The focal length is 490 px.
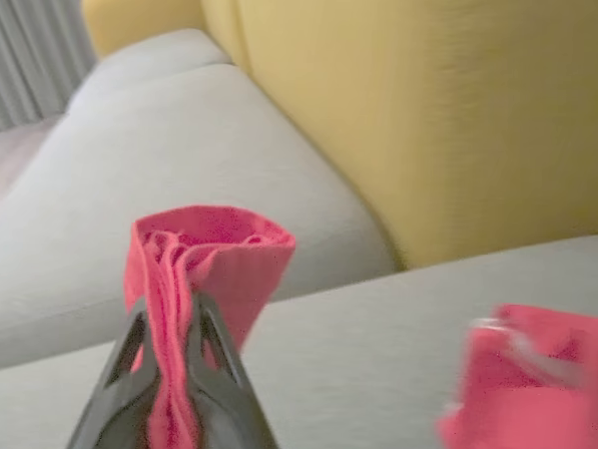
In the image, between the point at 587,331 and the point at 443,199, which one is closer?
the point at 587,331

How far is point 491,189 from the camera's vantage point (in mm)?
493

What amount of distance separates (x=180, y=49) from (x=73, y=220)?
1.457 meters

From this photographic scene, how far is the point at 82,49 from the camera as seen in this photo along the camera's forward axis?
10.912 ft

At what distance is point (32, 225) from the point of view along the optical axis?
0.620 meters

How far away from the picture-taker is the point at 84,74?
339.2 cm

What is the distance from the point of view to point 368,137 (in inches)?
22.73

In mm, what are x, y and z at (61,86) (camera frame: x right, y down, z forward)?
(-1689, -1017, 3372)

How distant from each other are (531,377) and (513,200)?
29.6cm

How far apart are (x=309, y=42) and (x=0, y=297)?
1.746 ft

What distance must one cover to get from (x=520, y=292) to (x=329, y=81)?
0.407 meters

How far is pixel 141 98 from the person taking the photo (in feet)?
3.767

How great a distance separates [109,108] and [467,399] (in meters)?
1.073

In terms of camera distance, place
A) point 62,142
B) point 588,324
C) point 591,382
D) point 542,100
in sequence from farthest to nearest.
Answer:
point 62,142, point 542,100, point 588,324, point 591,382

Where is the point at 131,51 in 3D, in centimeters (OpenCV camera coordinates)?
(-75.1, -79.3, 220.9)

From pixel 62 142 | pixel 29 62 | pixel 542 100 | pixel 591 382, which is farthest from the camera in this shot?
pixel 29 62

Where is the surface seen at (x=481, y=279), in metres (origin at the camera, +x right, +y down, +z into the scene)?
(0.119, 0.038, 0.373)

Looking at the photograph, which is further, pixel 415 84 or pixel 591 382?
pixel 415 84

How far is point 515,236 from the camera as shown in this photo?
0.502m

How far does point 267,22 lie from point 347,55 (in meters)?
0.503

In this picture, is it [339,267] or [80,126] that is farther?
[80,126]

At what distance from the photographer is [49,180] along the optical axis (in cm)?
76.5

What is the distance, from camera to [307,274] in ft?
1.714
